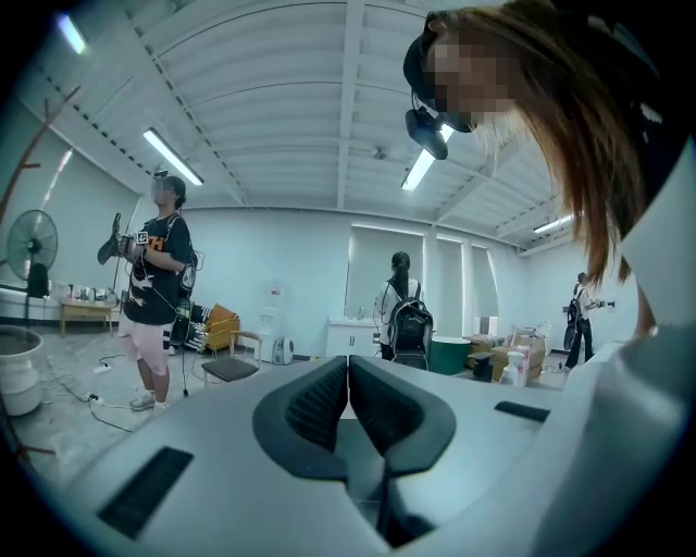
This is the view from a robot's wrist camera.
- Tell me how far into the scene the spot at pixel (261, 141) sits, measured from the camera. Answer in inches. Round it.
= 68
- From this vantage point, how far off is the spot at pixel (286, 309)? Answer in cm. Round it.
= 295
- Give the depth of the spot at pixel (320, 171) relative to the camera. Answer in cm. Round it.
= 235
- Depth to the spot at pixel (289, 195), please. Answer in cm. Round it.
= 299
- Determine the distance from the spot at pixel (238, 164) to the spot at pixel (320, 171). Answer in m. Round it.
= 1.38
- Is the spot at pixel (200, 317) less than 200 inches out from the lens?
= Yes.
